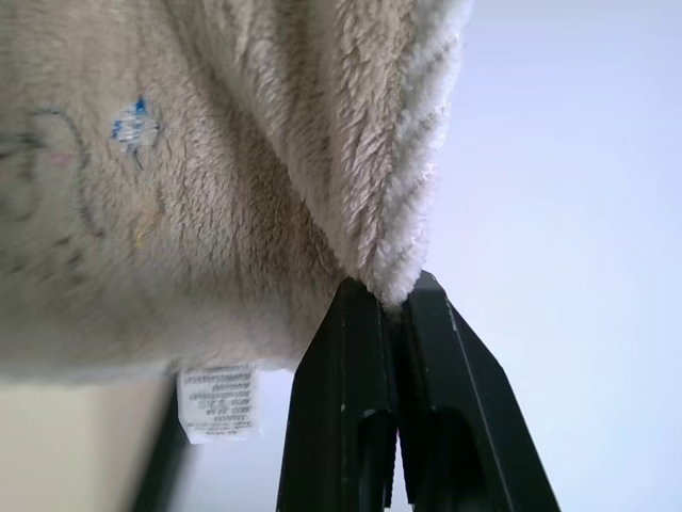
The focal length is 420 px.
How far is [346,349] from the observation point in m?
0.07

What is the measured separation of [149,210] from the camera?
10.2 cm

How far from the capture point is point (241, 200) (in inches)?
4.04

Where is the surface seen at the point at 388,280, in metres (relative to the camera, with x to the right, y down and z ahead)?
(0.009, 0.004, 0.073)

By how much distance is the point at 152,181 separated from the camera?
0.332ft

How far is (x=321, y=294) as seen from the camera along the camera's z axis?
0.10 metres

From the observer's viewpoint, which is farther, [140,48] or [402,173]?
[140,48]

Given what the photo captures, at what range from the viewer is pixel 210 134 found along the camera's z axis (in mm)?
100

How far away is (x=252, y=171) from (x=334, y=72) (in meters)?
0.04

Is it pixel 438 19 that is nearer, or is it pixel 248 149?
pixel 438 19

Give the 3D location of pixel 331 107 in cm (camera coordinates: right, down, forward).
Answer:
(-0.1, -2.6, 7.3)

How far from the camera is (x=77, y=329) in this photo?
10.6 centimetres

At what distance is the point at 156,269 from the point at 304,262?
38 mm

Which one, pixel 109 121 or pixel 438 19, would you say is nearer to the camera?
pixel 438 19

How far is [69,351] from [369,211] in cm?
8.8

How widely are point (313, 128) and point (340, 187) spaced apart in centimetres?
1.4

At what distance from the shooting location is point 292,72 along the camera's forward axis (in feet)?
0.26
